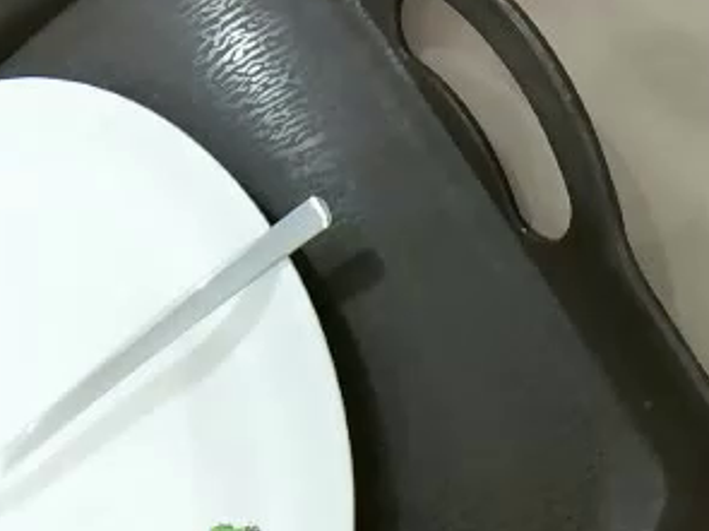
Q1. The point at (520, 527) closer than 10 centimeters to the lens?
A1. nope

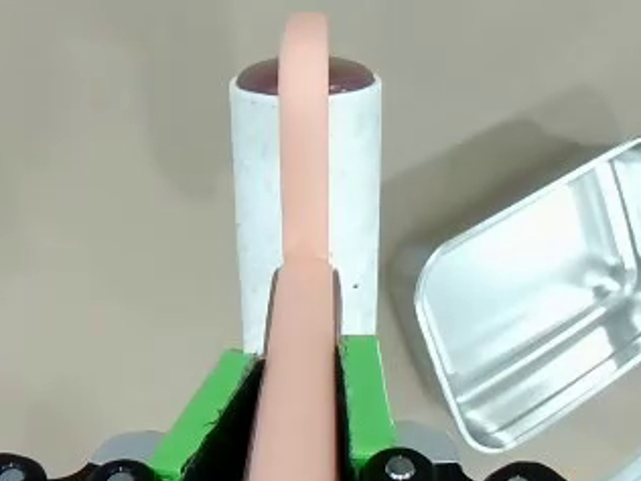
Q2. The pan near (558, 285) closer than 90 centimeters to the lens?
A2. yep

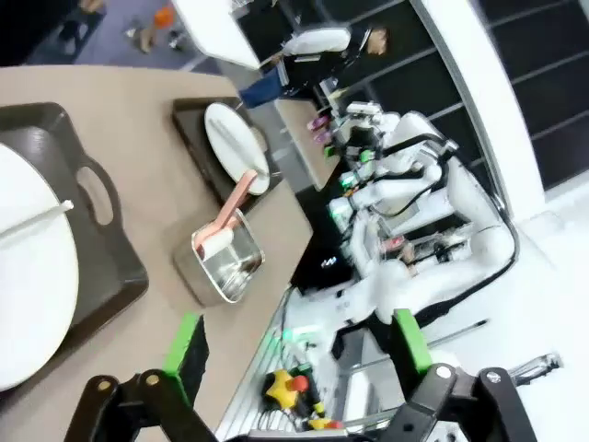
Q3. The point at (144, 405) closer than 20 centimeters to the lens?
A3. yep

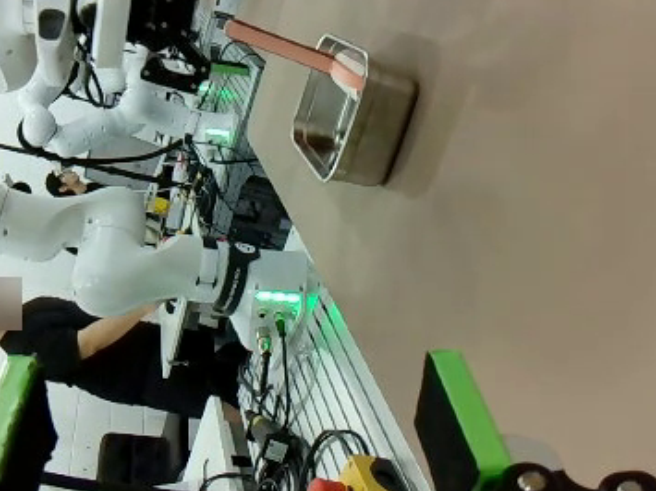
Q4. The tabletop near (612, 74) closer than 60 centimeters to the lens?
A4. yep

